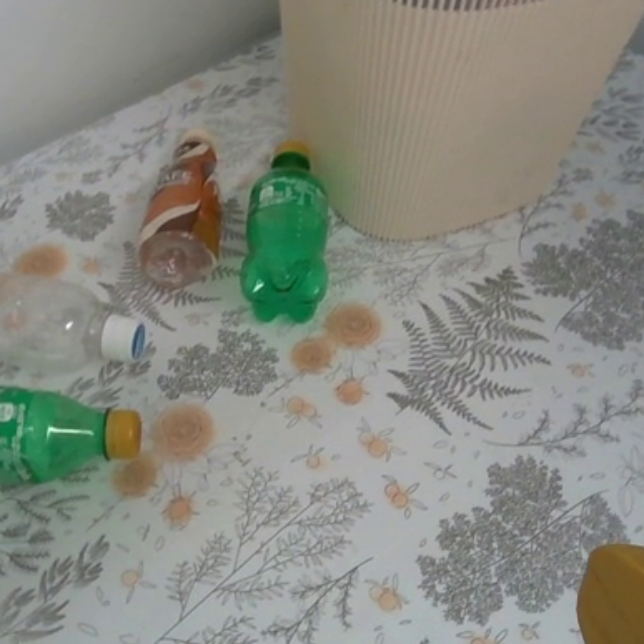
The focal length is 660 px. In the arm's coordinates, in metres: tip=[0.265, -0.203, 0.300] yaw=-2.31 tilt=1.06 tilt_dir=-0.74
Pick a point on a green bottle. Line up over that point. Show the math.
Green bottle: pixel (283, 270)
Going straight down, the gripper lands: below the image
Offset right in the image ≈ 0.014 m
Offset up in the image ≈ 0.271 m
Image right, in the arm's axes = (cos(yaw), sin(yaw)) = (cos(-2.31), sin(-2.31)) = (-0.674, -0.739)
Image up, in the arm's axes = (-sin(yaw), cos(yaw)) = (0.739, -0.674)
Move = offset right × image right + offset up × image up = 0.014 × (-0.674, -0.739) + 0.271 × (0.739, -0.674) = (0.191, -0.193) m
New position = tip + move = (0.265, -0.203) + (0.191, -0.193) = (0.456, -0.396) m
Distance to move = √(0.191² + (-0.193)²) = 0.272 m
Lined up before the move (within 0.02 m)? 0.272 ≥ 0.02, so no
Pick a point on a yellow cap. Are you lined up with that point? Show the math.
Yellow cap: pixel (125, 421)
Going straight down, the gripper lands: below the image
Offset right in the image ≈ -0.085 m
Offset up in the image ≈ 0.162 m
Image right, in the arm's axes = (cos(yaw), sin(yaw)) = (cos(-2.31), sin(-2.31)) = (-0.674, -0.739)
Image up, in the arm's axes = (-sin(yaw), cos(yaw)) = (0.739, -0.674)
Move = offset right × image right + offset up × image up = -0.085 × (-0.674, -0.739) + 0.162 × (0.739, -0.674) = (0.177, -0.046) m
New position = tip + move = (0.265, -0.203) + (0.177, -0.046) = (0.442, -0.249) m
Distance to move = √(0.177² + (-0.046)²) = 0.183 m
Lined up (within 0.02 m)? 0.183 ≥ 0.02, so no
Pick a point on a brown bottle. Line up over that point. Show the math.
Brown bottle: pixel (183, 217)
Going straight down, the gripper lands: below the image
Offset right in the image ≈ -0.055 m
Offset up in the image ≈ 0.313 m
Image right, in the arm's axes = (cos(yaw), sin(yaw)) = (cos(-2.31), sin(-2.31)) = (-0.674, -0.739)
Image up, in the arm's axes = (-sin(yaw), cos(yaw)) = (0.739, -0.674)
Move = offset right × image right + offset up × image up = -0.055 × (-0.674, -0.739) + 0.313 × (0.739, -0.674) = (0.268, -0.170) m
New position = tip + move = (0.265, -0.203) + (0.268, -0.170) = (0.533, -0.373) m
Distance to move = √(0.268² + (-0.170)²) = 0.317 m
Lined up before the move (within 0.02 m)? 0.317 ≥ 0.02, so no
